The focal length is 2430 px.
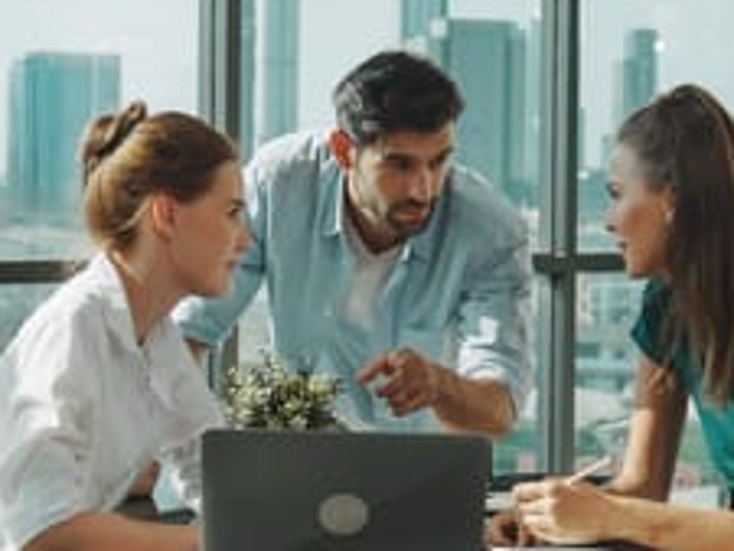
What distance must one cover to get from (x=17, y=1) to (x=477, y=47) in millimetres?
1418

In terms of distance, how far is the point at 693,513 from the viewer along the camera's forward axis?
113 inches

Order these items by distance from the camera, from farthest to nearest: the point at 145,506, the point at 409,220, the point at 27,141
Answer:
1. the point at 27,141
2. the point at 409,220
3. the point at 145,506

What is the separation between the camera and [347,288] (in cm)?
407

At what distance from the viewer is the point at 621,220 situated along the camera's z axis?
9.90 ft

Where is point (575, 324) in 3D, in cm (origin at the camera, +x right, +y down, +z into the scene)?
(53, 13, 623)

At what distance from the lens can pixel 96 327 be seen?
2968 millimetres

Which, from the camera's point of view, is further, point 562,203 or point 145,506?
point 562,203

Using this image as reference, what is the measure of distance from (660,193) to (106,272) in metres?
0.70

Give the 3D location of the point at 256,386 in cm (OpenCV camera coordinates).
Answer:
(-13, 13, 286)

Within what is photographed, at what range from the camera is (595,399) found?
6309 mm

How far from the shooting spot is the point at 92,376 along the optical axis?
9.61 ft

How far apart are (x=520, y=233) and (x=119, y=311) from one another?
126cm

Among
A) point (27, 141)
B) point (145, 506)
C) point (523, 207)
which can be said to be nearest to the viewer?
point (145, 506)

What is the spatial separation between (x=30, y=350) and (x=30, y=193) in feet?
6.89

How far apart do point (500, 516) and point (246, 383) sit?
0.41 m

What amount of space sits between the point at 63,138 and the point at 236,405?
2.29 metres

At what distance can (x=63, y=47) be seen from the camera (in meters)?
5.05

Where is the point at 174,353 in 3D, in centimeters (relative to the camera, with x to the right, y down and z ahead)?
(-25, 10, 313)

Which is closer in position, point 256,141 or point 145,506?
point 145,506

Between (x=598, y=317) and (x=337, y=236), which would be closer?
(x=337, y=236)

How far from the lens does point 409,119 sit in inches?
147

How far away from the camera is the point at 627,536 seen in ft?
9.41
